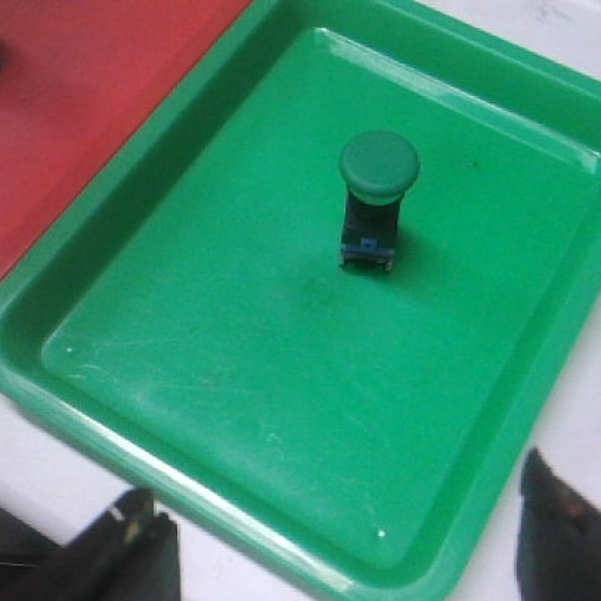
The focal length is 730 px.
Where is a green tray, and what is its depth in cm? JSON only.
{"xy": [331, 414], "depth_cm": 36.9}
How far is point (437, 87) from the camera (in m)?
0.464
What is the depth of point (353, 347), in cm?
38.5
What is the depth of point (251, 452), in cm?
35.9
